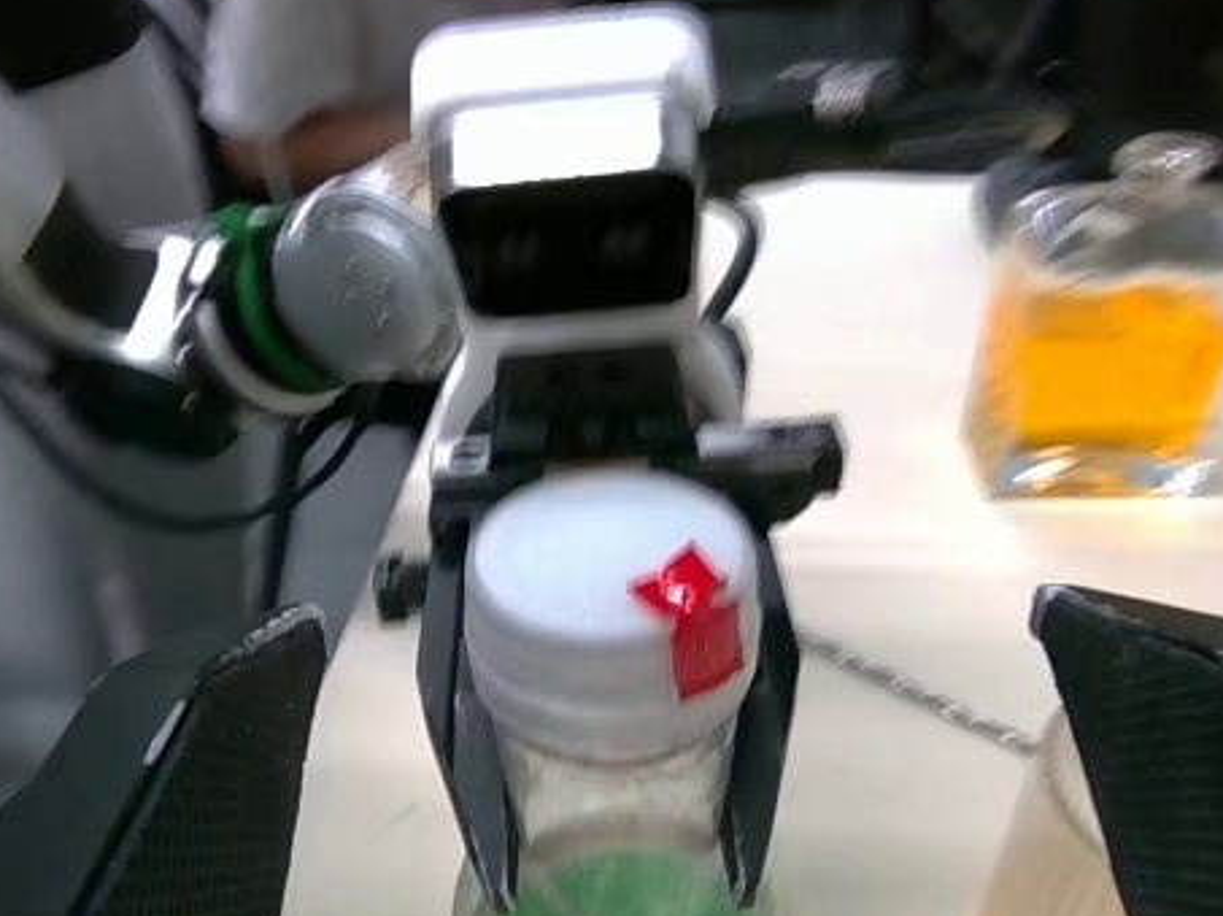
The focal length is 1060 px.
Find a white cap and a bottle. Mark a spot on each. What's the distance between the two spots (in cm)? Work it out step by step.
White cap: pixel (579, 671), depth ~ 12.2 cm
Bottle: pixel (1132, 279), depth ~ 39.8 cm
Gap in the image plane ~ 24.1 cm
Depth gap = 39.8 - 12.2 = 27.6 cm
Total distance = sqrt(gap in the image plane**2 + depth gap**2) = sqrt(24.1**2 + 27.6**2) = 36.6 cm
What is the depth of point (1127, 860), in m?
0.088
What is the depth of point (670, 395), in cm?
20.4
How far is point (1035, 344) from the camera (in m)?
0.418
